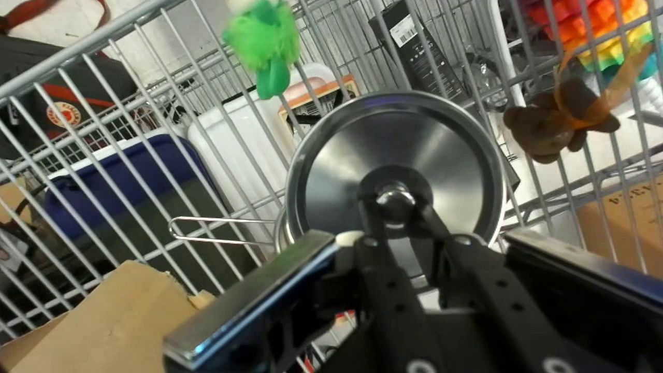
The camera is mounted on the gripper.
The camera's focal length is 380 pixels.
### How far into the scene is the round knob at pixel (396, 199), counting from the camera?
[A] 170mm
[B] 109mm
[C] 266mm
[A] 170mm

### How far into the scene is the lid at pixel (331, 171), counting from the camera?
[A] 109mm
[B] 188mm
[B] 188mm

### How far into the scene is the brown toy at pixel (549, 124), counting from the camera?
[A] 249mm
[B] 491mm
[A] 249mm

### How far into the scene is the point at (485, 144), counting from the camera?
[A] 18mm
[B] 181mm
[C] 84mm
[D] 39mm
[B] 181mm

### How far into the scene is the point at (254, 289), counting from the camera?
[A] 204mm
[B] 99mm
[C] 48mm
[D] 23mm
[B] 99mm

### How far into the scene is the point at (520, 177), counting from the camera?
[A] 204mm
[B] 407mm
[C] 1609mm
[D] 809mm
[D] 809mm

